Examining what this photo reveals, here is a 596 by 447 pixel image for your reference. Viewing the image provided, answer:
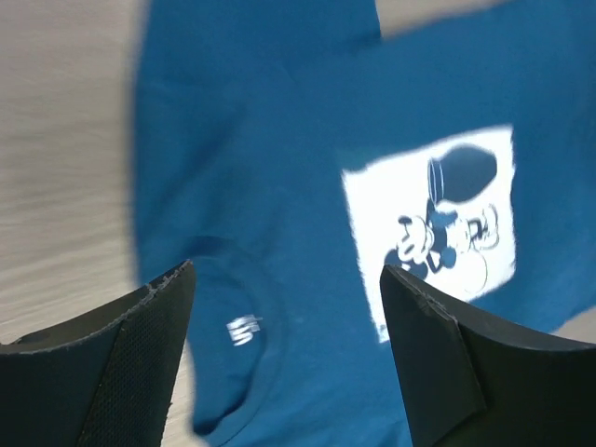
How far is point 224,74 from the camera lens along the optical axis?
0.267m

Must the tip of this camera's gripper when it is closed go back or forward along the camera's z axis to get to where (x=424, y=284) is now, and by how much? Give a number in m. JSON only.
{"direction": "back", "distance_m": 0.032}

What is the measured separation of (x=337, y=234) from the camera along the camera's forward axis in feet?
1.066

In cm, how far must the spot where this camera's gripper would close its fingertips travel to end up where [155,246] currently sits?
15.4

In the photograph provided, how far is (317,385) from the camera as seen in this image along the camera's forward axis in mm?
340

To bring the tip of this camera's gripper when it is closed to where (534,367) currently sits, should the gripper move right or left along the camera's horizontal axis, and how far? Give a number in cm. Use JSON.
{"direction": "right", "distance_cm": 4.0}

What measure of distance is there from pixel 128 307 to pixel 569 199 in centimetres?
52.8

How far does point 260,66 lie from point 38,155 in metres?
0.163

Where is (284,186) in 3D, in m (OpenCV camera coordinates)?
(-0.012, -0.031, 0.298)

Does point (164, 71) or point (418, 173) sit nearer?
point (164, 71)

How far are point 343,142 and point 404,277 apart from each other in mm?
208

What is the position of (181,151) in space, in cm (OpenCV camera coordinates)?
(-8.5, -5.3, 26.3)

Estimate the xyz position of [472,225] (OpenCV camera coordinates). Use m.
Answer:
(0.187, 0.000, 0.392)

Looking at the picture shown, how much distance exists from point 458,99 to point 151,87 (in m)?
0.283

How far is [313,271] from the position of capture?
0.321 m

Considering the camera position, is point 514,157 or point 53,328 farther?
point 514,157

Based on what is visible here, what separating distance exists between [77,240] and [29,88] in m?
0.099

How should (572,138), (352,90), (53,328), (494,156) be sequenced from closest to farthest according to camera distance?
(53,328), (352,90), (494,156), (572,138)

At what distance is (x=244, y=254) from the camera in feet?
0.958

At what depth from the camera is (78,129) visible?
237mm

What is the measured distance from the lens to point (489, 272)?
413 mm

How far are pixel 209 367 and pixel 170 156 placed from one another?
0.168 metres

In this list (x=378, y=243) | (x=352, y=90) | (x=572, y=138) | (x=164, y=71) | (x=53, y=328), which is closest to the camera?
(x=53, y=328)

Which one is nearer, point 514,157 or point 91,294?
point 91,294

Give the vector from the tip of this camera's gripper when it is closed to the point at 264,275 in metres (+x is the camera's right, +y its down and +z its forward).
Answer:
(-0.025, 0.023, 0.153)

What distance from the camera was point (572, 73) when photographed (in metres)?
0.422

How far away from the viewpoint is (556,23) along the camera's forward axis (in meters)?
0.400
